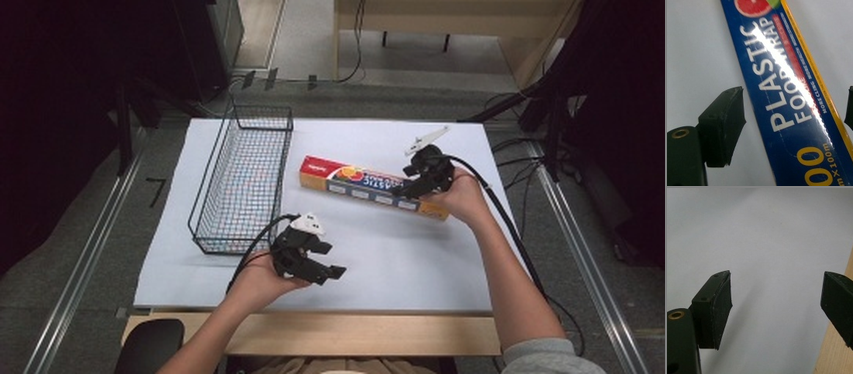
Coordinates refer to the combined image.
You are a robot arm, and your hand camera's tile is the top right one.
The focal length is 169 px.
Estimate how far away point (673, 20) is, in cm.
19.8
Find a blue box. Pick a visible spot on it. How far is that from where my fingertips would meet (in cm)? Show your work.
Where the fingertips would meet: at (799, 105), depth ≈ 11.2 cm
Blue box: at (789, 108), depth ≈ 10.6 cm
Ahead = object depth − fingertip depth = 10.6 − 11.2 = -0.6 cm
Right of the fingertips ≈ -0.7 cm
Down from the fingertips ≈ 0.1 cm
Straight-line distance = √(ahead² + right² + down²) = √((-0.6)² + (-0.7)² + 0.1²) = 0.9 cm
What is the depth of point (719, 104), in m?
0.078
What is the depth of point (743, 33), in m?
0.125
